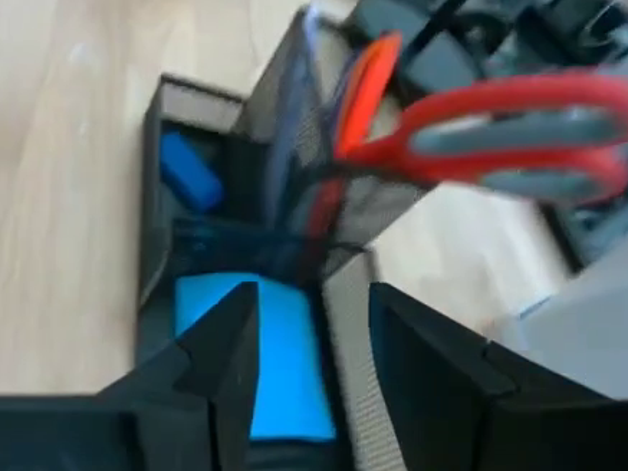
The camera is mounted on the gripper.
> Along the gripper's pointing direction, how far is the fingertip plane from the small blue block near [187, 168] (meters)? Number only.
0.157
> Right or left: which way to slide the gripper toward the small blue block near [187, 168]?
left
